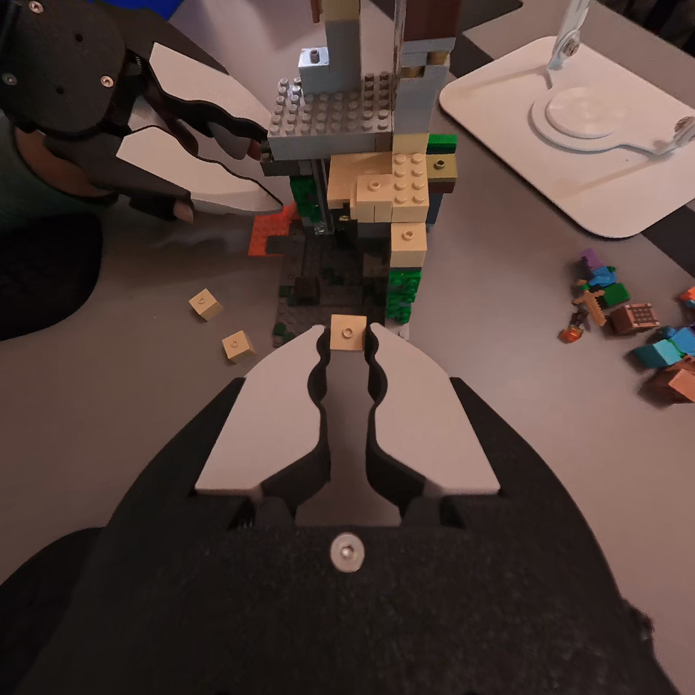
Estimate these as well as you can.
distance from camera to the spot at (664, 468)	171 mm
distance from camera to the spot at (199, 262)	249 mm
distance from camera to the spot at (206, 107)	180 mm
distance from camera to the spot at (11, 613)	154 mm
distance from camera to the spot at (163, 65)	169 mm
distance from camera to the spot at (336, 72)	153 mm
